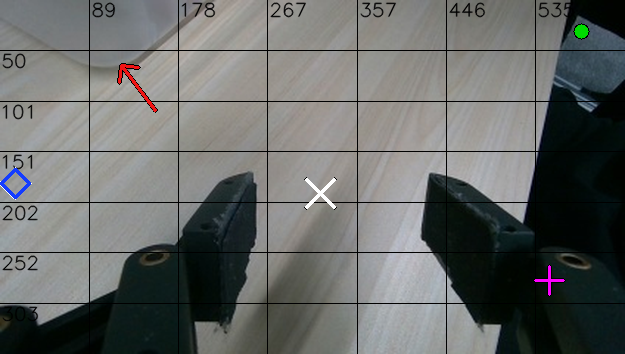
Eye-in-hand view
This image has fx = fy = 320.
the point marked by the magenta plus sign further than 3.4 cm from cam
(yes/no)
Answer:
yes
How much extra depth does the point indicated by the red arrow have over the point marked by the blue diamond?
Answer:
Looks like 3.4 cm.
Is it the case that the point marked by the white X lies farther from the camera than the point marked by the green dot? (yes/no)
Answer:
no
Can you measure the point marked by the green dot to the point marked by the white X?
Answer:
My estimate is 190.5 cm.
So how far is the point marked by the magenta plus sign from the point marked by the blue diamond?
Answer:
Around 19.3 cm.
